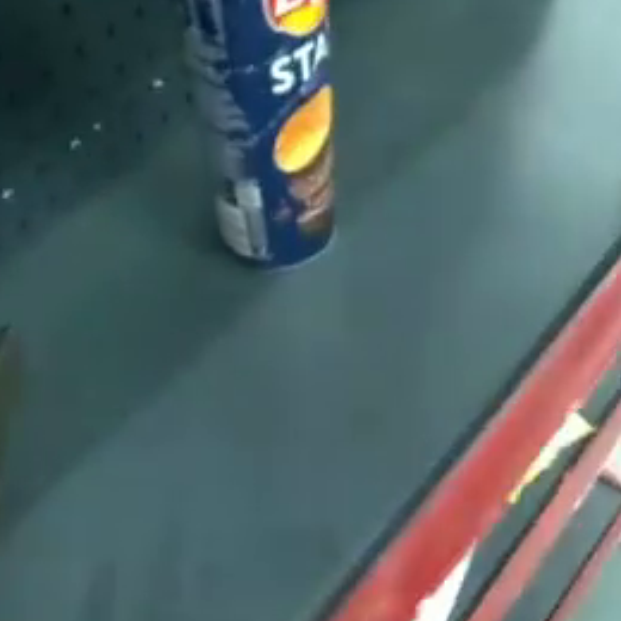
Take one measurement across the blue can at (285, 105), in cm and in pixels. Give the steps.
Physical size ≈ 6.3 cm
Opposite edges: (201, 109), (333, 103)
Size in the image = √((333 - 201)² + (109 - 103)²) = 132 px
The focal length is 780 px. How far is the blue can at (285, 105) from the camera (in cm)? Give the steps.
Distance = focal length · physical size / size in the image = 780 · 6.3 / 132 = 37.2 cm
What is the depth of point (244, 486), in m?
0.375
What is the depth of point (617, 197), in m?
0.461
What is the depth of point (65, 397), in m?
0.423
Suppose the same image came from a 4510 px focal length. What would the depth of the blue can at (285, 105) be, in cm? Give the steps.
Distance = focal length · physical size / size in the image = 4510 · 6.3 / 132 = 215.2 cm
